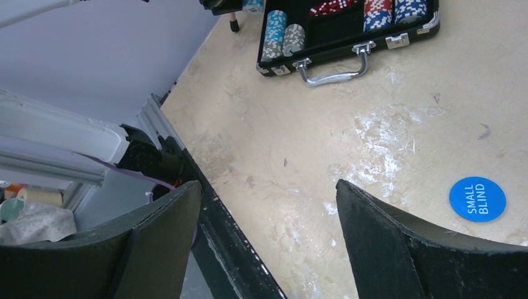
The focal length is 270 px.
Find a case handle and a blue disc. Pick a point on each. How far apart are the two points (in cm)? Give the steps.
Case handle: pixel (362, 49), depth ≈ 40.0 cm
Blue disc: pixel (477, 197), depth ≈ 29.6 cm
Difference in the image plane ≈ 22.4 cm
Depth difference = 40.0 − 29.6 = 10.4 cm
Straight-line distance = √(difference in the image plane² + depth difference²) = √(22.4² + 10.4²) = 24.7 cm
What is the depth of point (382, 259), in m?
0.089
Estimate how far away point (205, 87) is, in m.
0.650
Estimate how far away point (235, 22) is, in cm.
61.5
